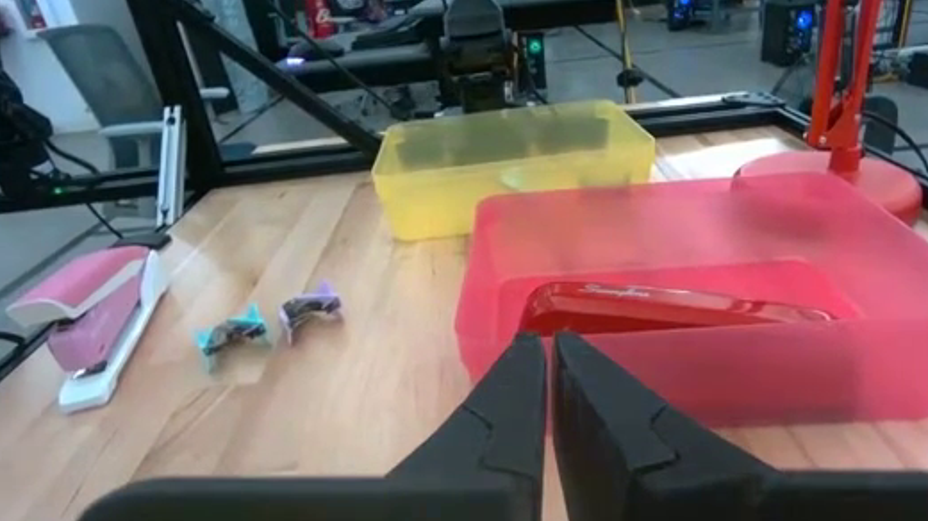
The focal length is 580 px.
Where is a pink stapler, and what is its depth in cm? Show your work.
Pixel: (99, 297)
Edge pixels: (70, 262), (126, 362)
Size in the image = sqrt((126 - 70)^2 + (362 - 262)^2) = 115 px
Actual size ≈ 7.6 cm
Depth = focal length * actual size / size in the image = 580 * 7.6 / 115 = 38.3 cm
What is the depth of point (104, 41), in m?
2.190
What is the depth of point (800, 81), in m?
2.499
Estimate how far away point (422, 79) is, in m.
1.199
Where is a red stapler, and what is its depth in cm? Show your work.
Pixel: (588, 307)
Edge pixels: (525, 308), (805, 308)
Size in the image = 805 - 525 = 280 px
Actual size ≈ 15.4 cm
Depth = focal length * actual size / size in the image = 580 * 15.4 / 280 = 31.9 cm
